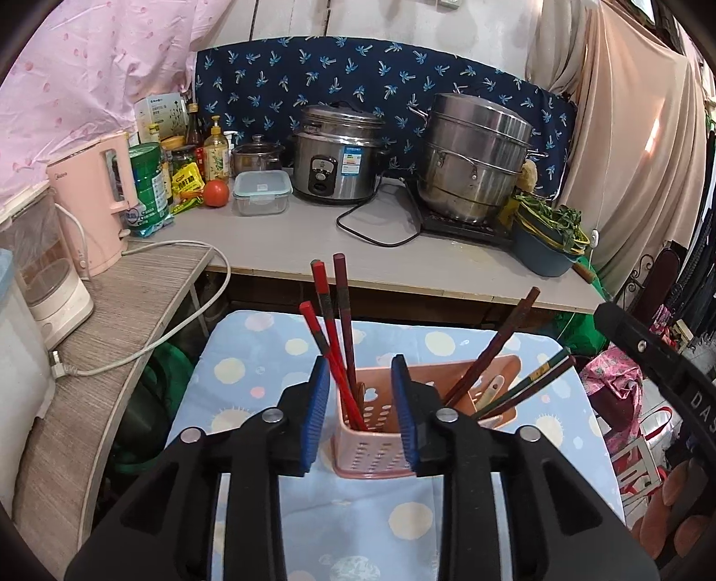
The estimated depth of the spot at column 464, row 436 from the camera is 0.066 m.
The distance between the lens and the spot at column 242, row 200 is 0.604 m.
Measured from the camera, the spot at column 368, row 377 is 0.234 m away.
